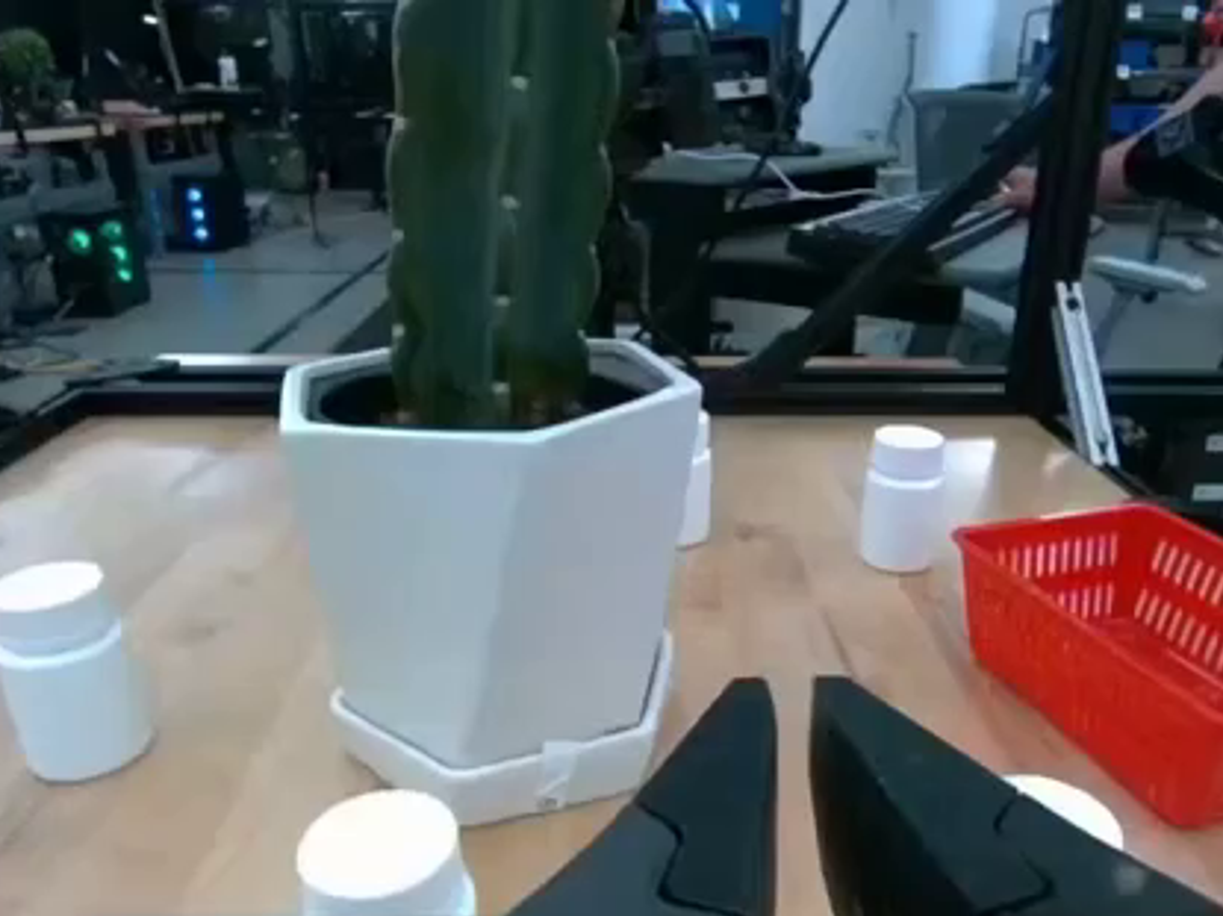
Question: From the green cactus at column 505, row 60, which vertical direction in the image leads to the white-capped bottle at column 900, row 531? Pick up or down.
1) up
2) down
Answer: 2

Question: Does the white-capped bottle at column 900, row 531 measure wider than 0.7 inches?
1) No
2) Yes
Answer: 2

Question: Is the white-capped bottle at column 900, row 531 sitting left or right of the round cap at column 48, row 605 in the photo?
1) right
2) left
Answer: 1

Question: If the robot picked up the round cap at column 48, row 605, which horizontal direction would it need to carry it to reach the green cactus at column 505, row 60?
1) left
2) right
Answer: 2

Question: Does moving the white-capped bottle at column 900, row 531 to where the round cap at column 48, row 605 is mean moving it farther from the camera or closer to the camera?
1) farther
2) closer
Answer: 2

Question: The white-capped bottle at column 900, row 531 is staying where it is; to get the green cactus at column 505, row 60 there, must it go farther from the camera or closer to it?
1) farther
2) closer
Answer: 1

